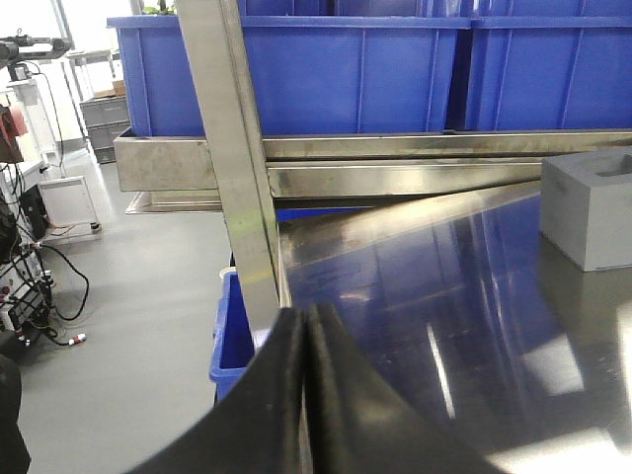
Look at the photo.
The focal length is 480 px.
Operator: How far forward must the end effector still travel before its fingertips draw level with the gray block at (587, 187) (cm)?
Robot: 28.6 centimeters along the approach axis.
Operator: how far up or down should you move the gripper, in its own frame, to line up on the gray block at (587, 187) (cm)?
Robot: You'd move 5.6 centimeters down.
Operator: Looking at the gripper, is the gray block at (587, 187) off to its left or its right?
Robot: Right, I think.
